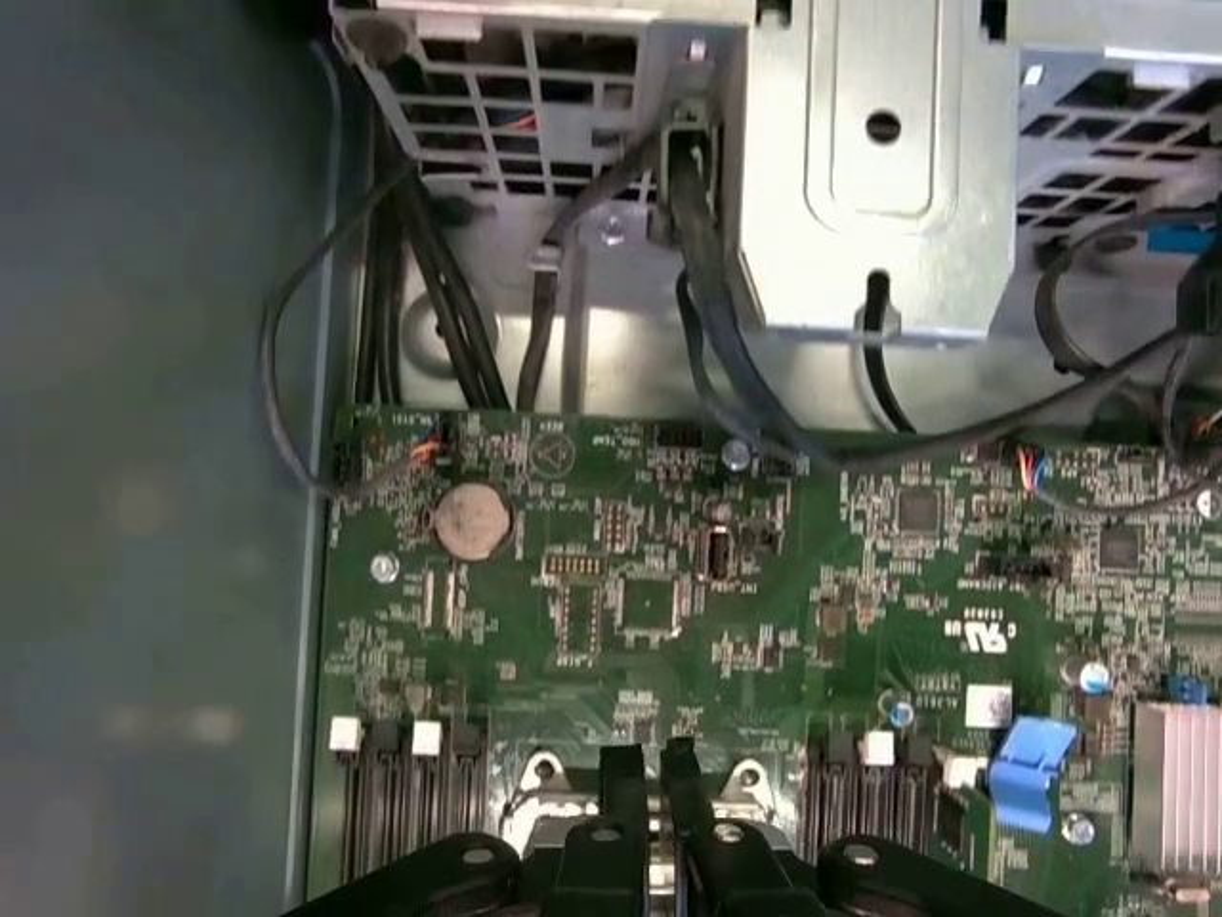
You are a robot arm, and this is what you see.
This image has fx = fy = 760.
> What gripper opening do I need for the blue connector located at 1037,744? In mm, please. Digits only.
17
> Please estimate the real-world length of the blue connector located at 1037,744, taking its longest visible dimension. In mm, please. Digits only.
30
